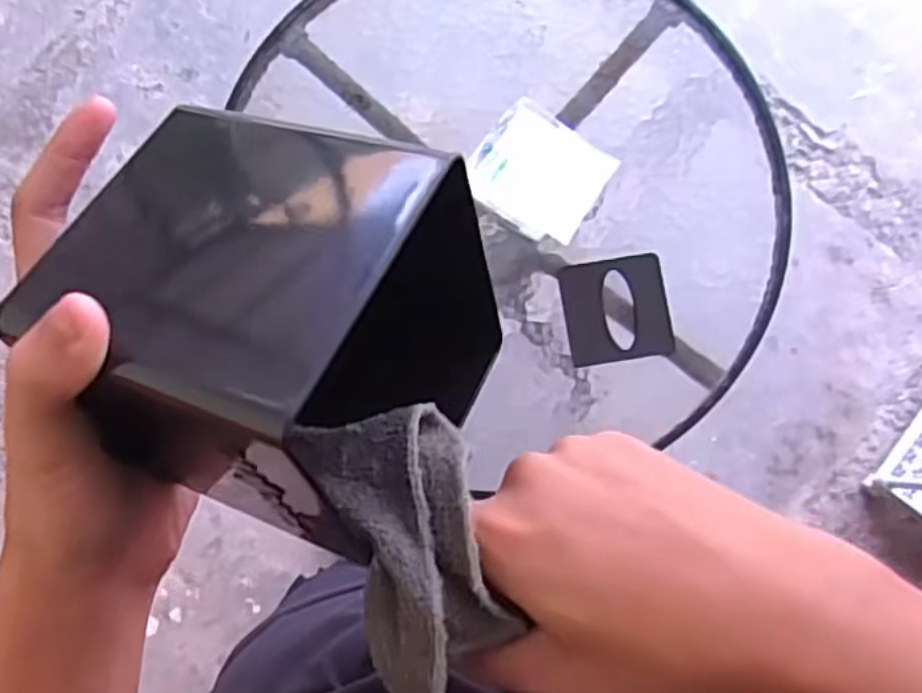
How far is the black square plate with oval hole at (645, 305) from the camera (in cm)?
78.2
